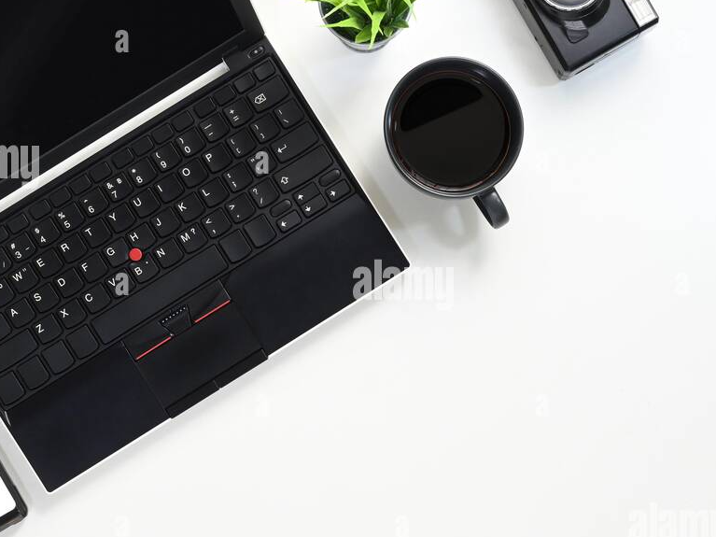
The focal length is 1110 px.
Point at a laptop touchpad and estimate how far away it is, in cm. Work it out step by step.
Position in the image: (195, 350)
Edge pixels: (147, 383), (242, 317)
Span in pixels = sqrt((242 - 147)^2 + (383 - 317)^2) = 116 px
True span ≈ 7.8 cm
Depth = focal length * true span / span in pixels = 1110 * 7.8 / 116 = 74.6 cm
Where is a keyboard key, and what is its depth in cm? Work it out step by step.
Position in the image: (159, 294)
Edge pixels: (96, 333), (221, 255)
Span in pixels = sqrt((221 - 96)^2 + (333 - 255)^2) = 147 px
True span ≈ 9.8 cm
Depth = focal length * true span / span in pixels = 1110 * 9.8 / 147 = 74.0 cm
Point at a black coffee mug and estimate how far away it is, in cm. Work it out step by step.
Position in the image: (456, 132)
Edge pixels: (423, 63), (501, 226)
Span in pixels = sqrt((501 - 423)^2 + (226 - 63)^2) = 181 px
True span ≈ 11.8 cm
Depth = focal length * true span / span in pixels = 1110 * 11.8 / 181 = 72.4 cm
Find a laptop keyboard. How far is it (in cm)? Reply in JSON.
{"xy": [135, 231], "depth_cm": 73.7}
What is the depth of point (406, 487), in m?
0.787
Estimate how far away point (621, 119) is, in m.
0.779
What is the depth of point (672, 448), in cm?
79.2
